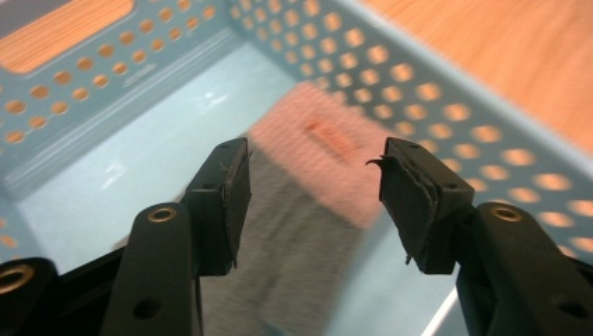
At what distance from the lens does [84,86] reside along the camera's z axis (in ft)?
0.64

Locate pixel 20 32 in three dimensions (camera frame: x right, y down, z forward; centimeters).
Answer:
(-22.8, -11.2, 24.9)

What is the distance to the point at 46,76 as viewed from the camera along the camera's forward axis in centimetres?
17.6

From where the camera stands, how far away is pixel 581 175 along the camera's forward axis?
0.11 meters

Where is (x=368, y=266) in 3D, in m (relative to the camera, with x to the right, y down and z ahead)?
(0.042, 0.057, 0.177)

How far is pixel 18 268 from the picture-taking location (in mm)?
59

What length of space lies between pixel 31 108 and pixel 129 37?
72 millimetres

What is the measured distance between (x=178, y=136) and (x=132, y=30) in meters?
0.07

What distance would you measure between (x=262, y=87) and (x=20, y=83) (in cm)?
14.2

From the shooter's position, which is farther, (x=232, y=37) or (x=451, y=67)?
(x=232, y=37)

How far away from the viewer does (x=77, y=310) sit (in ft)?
0.20

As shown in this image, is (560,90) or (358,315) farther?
(560,90)

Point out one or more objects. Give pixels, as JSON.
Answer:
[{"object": "pink-and-grey folded cloth", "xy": [308, 184]}]

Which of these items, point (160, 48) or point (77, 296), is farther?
point (160, 48)

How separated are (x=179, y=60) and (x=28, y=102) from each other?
0.312 feet

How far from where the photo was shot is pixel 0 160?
18.8 centimetres

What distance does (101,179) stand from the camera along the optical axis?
197mm

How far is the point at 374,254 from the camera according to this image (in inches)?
7.05
